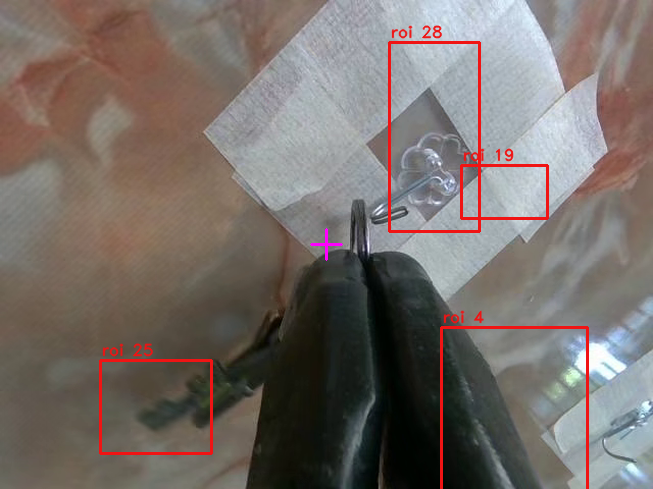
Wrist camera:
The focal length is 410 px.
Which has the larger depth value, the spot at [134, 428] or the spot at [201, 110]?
The spot at [134, 428].
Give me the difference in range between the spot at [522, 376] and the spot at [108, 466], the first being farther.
43 millimeters.
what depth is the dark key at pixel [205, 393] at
140 millimeters.
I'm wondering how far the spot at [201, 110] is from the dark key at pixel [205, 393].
94 millimeters.
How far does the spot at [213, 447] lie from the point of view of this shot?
156 millimeters.
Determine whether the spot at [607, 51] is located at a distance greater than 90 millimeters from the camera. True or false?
True.
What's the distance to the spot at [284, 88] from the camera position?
102 millimeters.
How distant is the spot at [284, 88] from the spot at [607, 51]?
97 millimeters.
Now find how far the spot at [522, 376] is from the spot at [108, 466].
175 millimeters.
